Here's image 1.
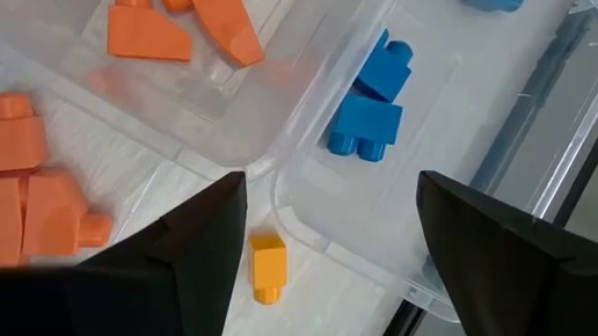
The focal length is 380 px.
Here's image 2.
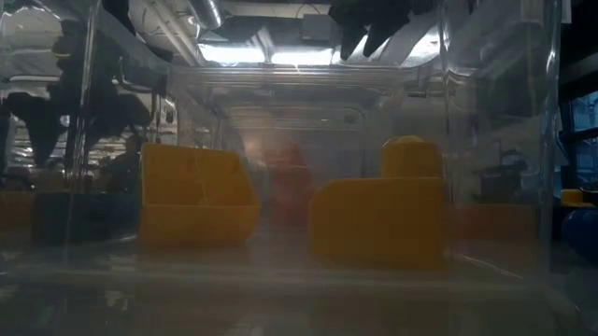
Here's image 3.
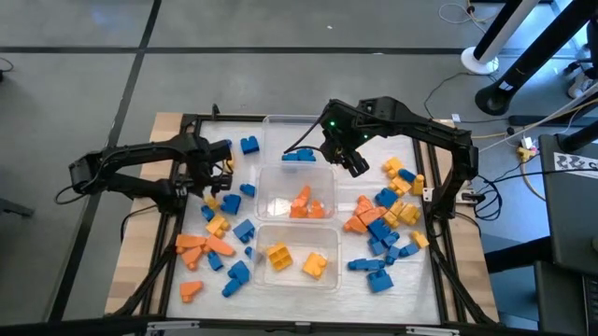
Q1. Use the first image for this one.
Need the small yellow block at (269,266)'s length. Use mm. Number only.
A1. 71

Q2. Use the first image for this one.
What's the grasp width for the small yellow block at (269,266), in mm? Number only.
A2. 34

